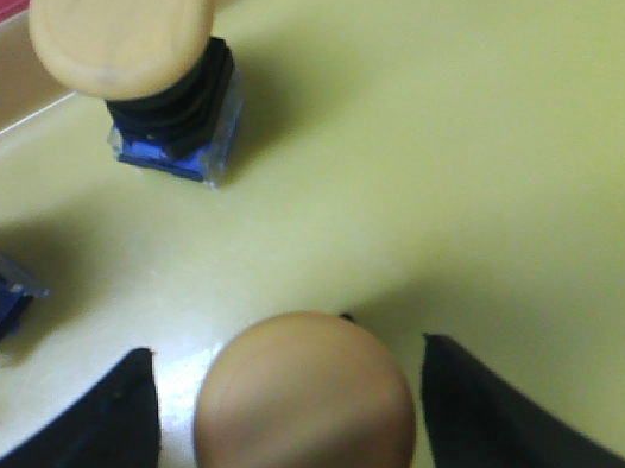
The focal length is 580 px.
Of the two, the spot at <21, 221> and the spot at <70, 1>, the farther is the spot at <21, 221>.
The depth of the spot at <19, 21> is 16.7 cm.
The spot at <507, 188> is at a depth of 18.6 cm.
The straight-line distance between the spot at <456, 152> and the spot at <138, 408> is 12.9 cm.
